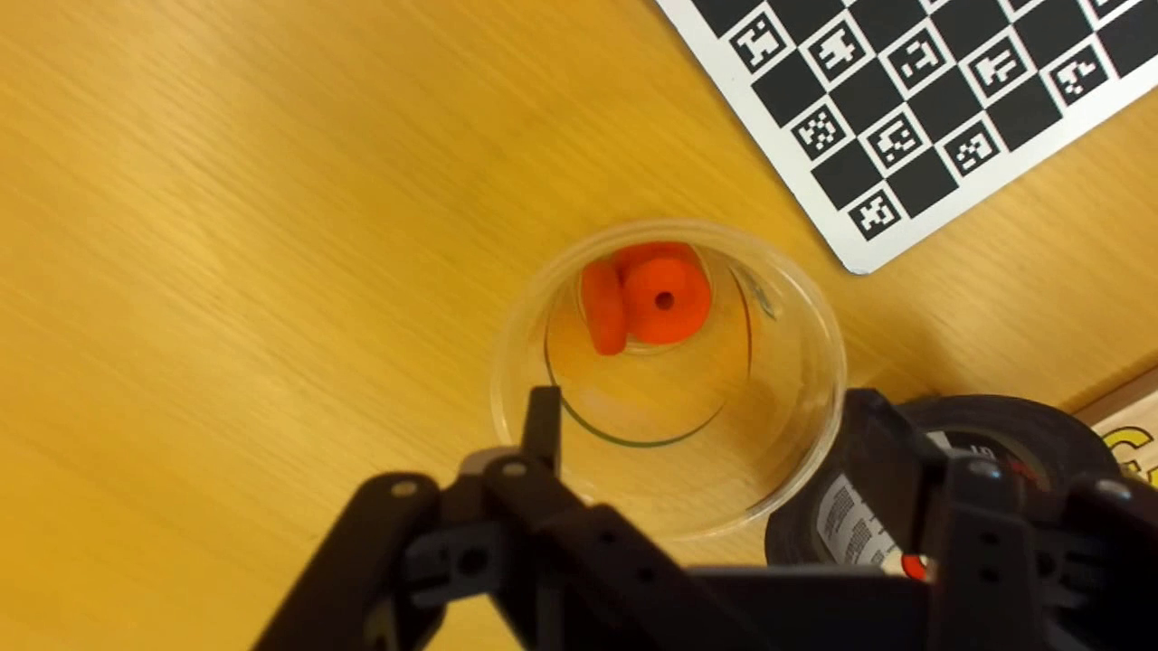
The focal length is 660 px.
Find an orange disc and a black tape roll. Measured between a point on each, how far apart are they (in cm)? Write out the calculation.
Orange disc: at (665, 283), depth ≈ 25.4 cm
Black tape roll: at (1035, 437), depth ≈ 23.7 cm
Offset across the image ≈ 14.2 cm
Depth offset = 25.4 - 23.7 = 1.7 cm
Total distance = √(offset across the image² + depth offset²) = √(14.2² + 1.7²) = 14.3 cm
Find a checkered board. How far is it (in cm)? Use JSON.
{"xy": [906, 100], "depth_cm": 24.4}
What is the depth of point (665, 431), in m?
0.304
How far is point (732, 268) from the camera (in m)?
0.271
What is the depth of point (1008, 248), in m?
0.271
